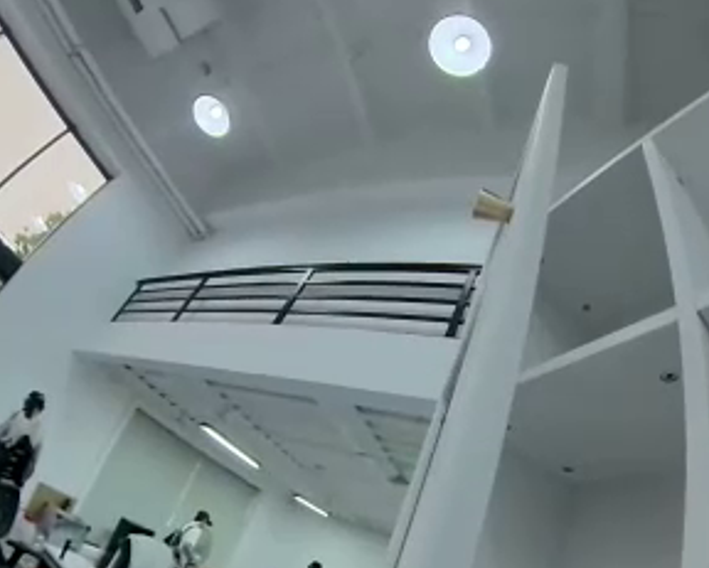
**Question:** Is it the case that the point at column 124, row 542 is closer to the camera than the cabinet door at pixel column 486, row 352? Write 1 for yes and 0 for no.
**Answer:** 0

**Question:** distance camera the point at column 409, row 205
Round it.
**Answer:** 4.2 m.

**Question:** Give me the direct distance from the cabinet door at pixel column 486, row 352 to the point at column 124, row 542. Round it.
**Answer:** Straight line: 1.6 m.

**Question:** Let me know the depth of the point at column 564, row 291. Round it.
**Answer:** 0.6 m.

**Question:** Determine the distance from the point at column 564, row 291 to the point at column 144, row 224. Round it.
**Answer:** Close to 5.9 m.

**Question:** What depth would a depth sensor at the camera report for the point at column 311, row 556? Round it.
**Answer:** Depth: 5.3 m.

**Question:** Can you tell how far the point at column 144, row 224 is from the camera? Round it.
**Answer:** Somewhere near 5.4 m.

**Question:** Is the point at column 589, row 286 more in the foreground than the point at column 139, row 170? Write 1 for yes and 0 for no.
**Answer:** 1

